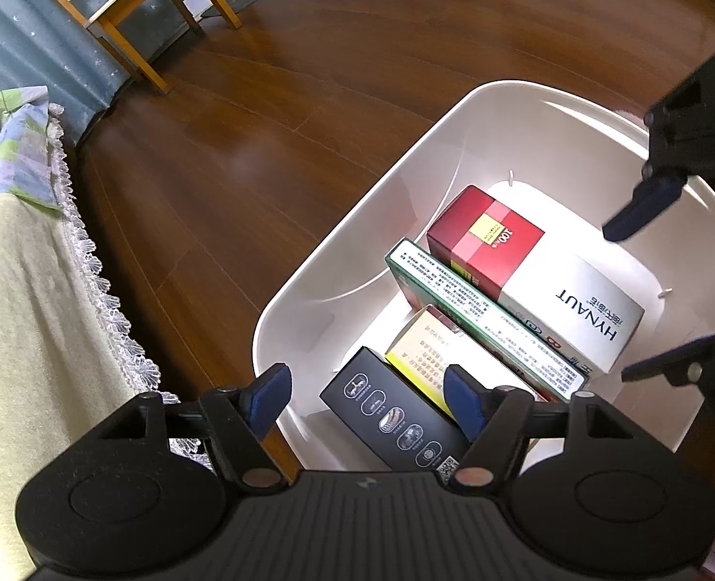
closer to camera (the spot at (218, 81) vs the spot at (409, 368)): spot at (409, 368)
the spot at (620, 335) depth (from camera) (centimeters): 15.5
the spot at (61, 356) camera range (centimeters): 29.1
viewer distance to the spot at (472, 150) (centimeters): 26.2
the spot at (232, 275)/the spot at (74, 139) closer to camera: spot at (232, 275)
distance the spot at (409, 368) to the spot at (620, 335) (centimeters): 12.6
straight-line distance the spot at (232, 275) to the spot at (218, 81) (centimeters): 67.3
